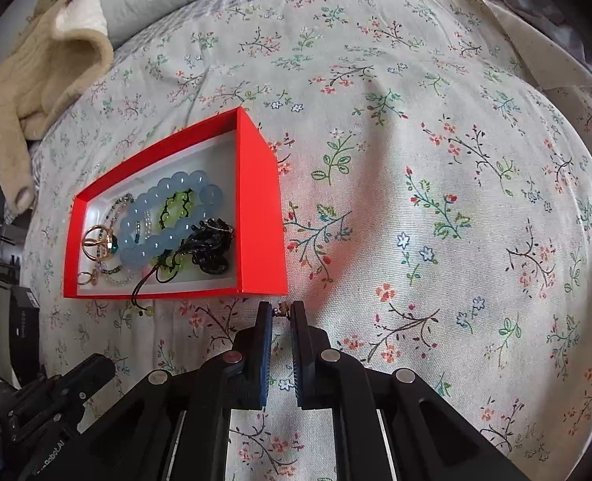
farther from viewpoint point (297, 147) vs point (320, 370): point (297, 147)
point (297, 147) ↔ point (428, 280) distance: 122mm
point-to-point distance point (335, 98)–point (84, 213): 240mm
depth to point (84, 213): 158mm
